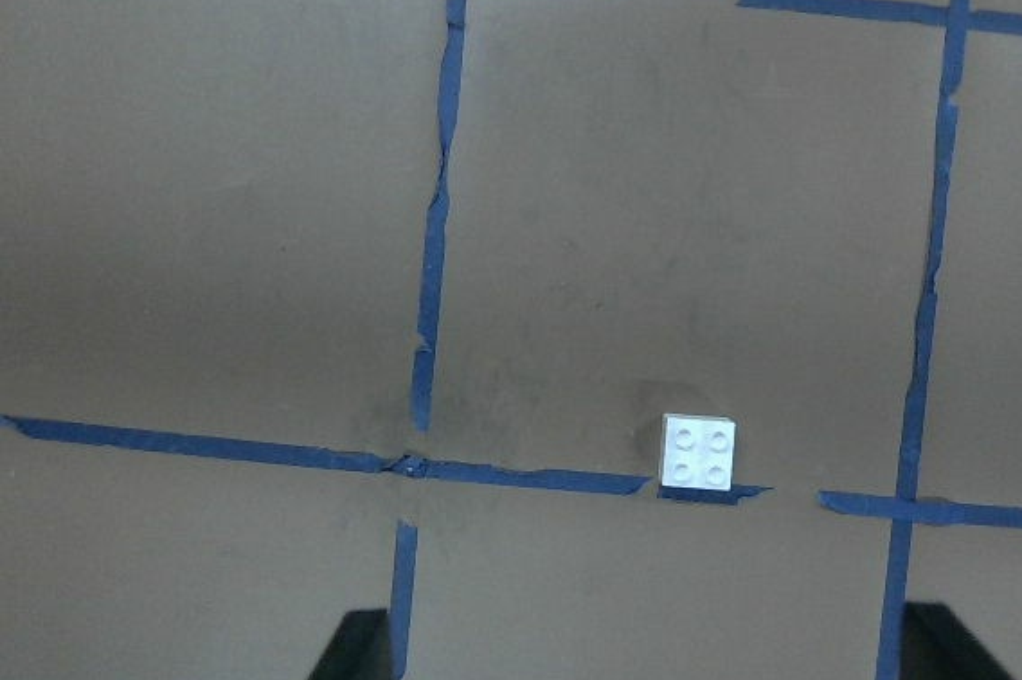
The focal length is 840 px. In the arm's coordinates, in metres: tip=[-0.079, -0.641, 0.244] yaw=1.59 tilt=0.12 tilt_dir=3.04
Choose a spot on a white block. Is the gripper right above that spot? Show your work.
White block: at (697, 441)
Where the gripper would land: (599, 450)
Offset right in the image ≈ 0.044 m
Offset up in the image ≈ 0.006 m
Image right, in the arm's axes = (cos(yaw), sin(yaw)) = (cos(1.59), sin(1.59)) = (-0.019, 1.000)
Image up, in the arm's axes = (-sin(yaw), cos(yaw)) = (-1.000, -0.019)
Move = offset right · image right + offset up · image up = 0.044 · (-0.019, 1.000) + 0.006 · (-1.000, -0.019) = (-0.007, 0.044) m
Goal = tip + move = (-0.079, -0.641) + (-0.007, 0.044) = (-0.086, -0.597) m
Length of the move = √((-0.007)² + 0.044²) = 0.045 m
Lined up (within 0.02 m)? 0.045 ≥ 0.02, so no
